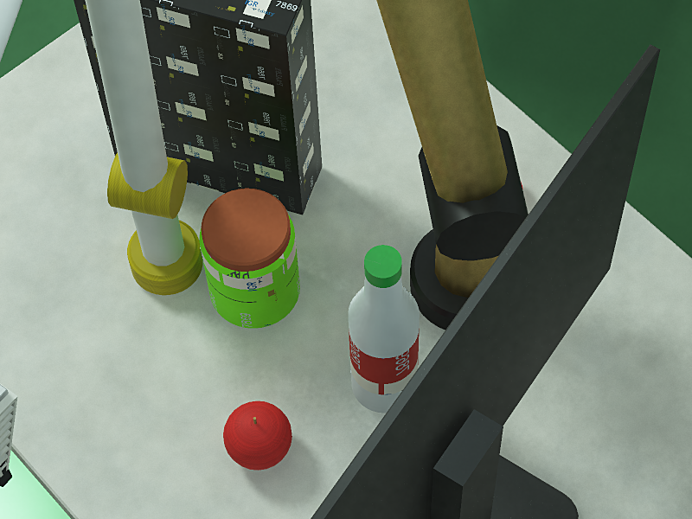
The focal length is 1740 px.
Q: distance camera the jar at [250, 258]
a: 0.42 m
b: 1.51 m
c: 0.80 m
A: b
Q: Depth of pixel [119, 397] from the viewer?
a: 2.71 m
b: 1.58 m
A: b
Q: Of pixel [616, 473] and pixel [382, 8], which is a longer way from the camera?
a: pixel [382, 8]
b: pixel [616, 473]
A: b
Q: How far is the bottle at [382, 332] from me, looking through this camera?
a: 2.05 m
b: 1.01 m
c: 1.44 m
A: c
